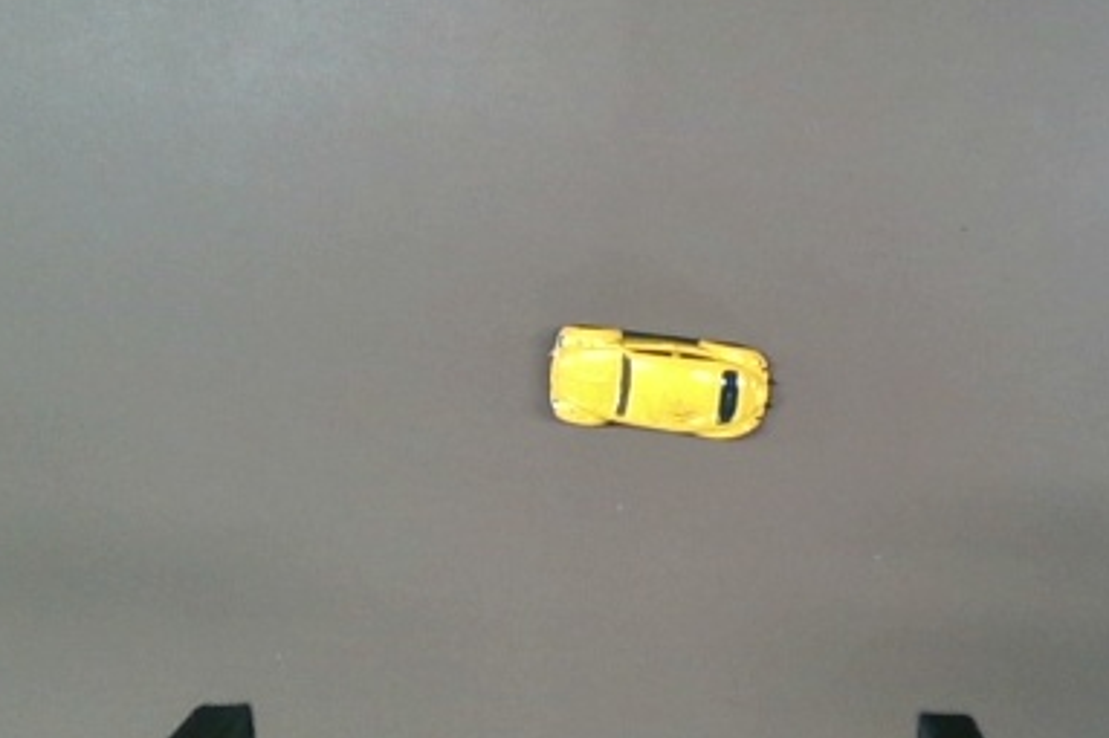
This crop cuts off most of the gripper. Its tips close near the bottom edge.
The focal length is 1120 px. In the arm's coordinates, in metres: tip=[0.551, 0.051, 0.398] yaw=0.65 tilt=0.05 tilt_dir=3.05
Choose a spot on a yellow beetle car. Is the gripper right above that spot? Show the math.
Yellow beetle car: pixel (705, 389)
Spot straight below the gripper: (670, 393)
Offset right in the picture ≈ 0.016 m
Offset up in the picture ≈ 0.003 m
Picture right, in the arm's axes = (cos(yaw), sin(yaw)) = (cos(0.65), sin(0.65)) = (0.796, 0.605)
Picture up, in the arm's axes = (-sin(yaw), cos(yaw)) = (-0.605, 0.796)
Move = offset right × picture right + offset up × picture up = 0.016 × (0.796, 0.605) + 0.003 × (-0.605, 0.796) = (0.011, 0.012) m
Target = tip + move = (0.551, 0.051) + (0.011, 0.012) = (0.562, 0.063) m
Length of the move = √(0.011² + 0.012²) = 0.016 m
Lined up (within 0.02 m)? 0.016 < 0.02, so yes
